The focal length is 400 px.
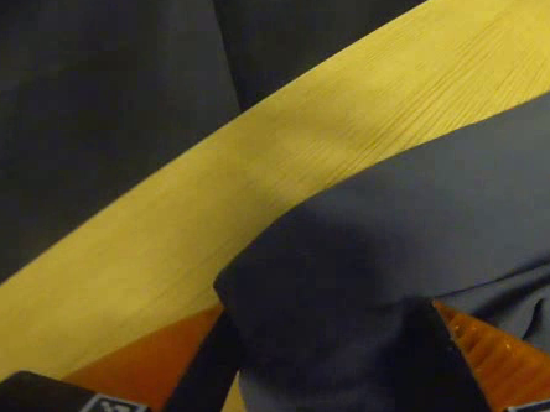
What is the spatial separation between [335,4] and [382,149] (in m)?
0.431

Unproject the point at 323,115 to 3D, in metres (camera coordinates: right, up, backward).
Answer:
(0.029, 0.062, -0.234)

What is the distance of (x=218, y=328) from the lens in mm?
136

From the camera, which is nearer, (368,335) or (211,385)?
(211,385)

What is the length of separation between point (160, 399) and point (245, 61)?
565 millimetres

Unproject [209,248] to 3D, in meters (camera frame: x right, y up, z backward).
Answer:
(-0.032, -0.023, -0.190)

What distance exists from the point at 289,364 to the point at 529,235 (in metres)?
0.122

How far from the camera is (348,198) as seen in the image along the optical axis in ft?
0.600

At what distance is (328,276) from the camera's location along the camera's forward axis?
6.31 inches

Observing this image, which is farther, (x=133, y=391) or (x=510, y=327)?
(x=510, y=327)

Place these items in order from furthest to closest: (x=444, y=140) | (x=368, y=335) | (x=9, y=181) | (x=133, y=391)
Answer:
(x=9, y=181) → (x=444, y=140) → (x=368, y=335) → (x=133, y=391)

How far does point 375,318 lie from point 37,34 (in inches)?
19.99

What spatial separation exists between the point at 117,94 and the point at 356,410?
0.528 metres

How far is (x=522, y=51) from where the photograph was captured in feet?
0.829

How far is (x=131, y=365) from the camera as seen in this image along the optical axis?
105mm

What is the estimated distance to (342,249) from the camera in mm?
167

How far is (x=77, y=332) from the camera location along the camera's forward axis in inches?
6.88

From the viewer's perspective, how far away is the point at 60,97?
465 millimetres

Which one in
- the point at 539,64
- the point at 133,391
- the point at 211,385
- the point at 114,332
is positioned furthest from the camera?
the point at 539,64

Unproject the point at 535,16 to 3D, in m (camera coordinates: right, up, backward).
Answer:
(0.257, 0.208, -0.288)

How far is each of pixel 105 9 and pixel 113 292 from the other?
42.8cm

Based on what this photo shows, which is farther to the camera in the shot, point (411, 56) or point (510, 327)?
point (411, 56)

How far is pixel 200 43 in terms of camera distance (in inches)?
20.64
